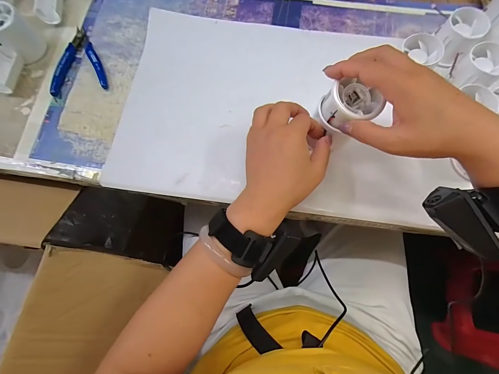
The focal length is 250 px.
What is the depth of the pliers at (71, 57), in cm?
38.2
